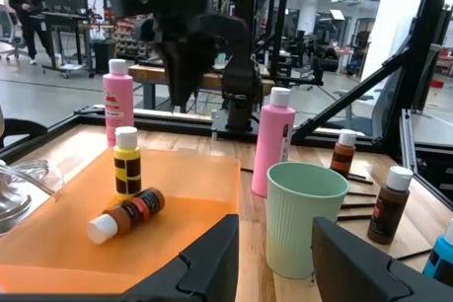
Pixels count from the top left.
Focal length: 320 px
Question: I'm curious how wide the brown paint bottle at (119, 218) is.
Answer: The brown paint bottle at (119, 218) has a width of 33 mm.

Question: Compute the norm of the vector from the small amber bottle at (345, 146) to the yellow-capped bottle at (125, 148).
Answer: The small amber bottle at (345, 146) and the yellow-capped bottle at (125, 148) sit about 354 mm from each other.

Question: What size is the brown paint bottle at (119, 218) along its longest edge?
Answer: The longest measurement of the brown paint bottle at (119, 218) is around 111 mm.

